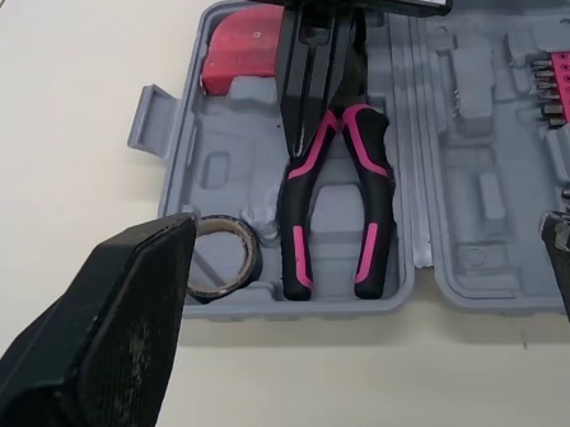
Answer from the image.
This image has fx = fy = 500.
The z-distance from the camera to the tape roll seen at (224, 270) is 24 cm.
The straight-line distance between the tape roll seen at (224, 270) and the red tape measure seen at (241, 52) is 13 cm.
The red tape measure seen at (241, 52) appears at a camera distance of 28 cm.
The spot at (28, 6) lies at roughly 38 cm from the camera.
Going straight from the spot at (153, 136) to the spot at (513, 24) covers 21 cm.
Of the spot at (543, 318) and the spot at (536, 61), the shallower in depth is the spot at (543, 318).
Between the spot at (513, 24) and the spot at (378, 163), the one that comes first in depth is the spot at (378, 163).
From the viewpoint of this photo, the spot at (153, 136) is 26 cm away.
